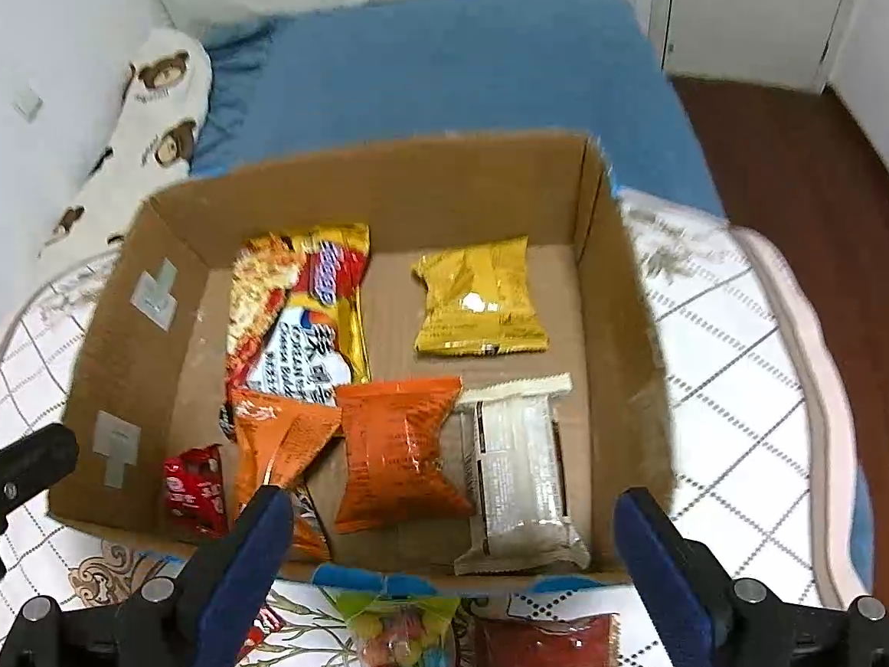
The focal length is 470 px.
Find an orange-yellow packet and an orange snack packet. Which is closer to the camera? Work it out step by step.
Orange-yellow packet: pixel (478, 303), depth ≈ 33.5 cm
Orange snack packet: pixel (393, 420), depth ≈ 28.7 cm
Comparison: 28.7 < 33.5
Closer: orange snack packet
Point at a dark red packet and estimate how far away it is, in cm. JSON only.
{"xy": [529, 662], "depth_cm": 25.2}
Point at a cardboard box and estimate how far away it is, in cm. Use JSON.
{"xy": [146, 393], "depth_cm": 31.5}
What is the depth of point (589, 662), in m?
0.242
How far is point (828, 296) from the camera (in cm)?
105.5
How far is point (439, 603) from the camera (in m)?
0.274
